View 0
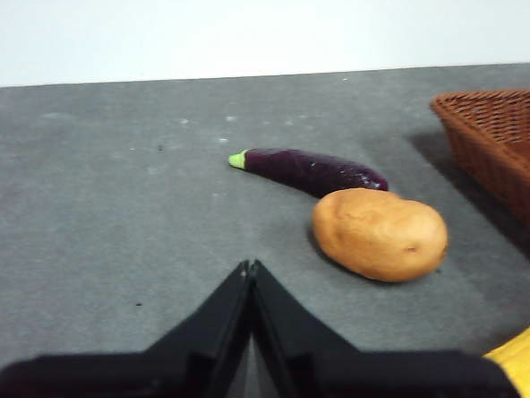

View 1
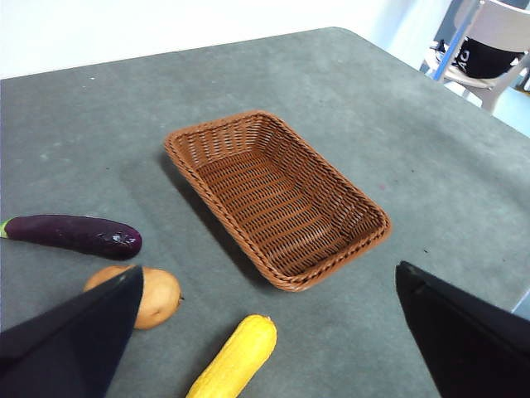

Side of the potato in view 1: left.
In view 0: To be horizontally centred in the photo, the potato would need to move left.
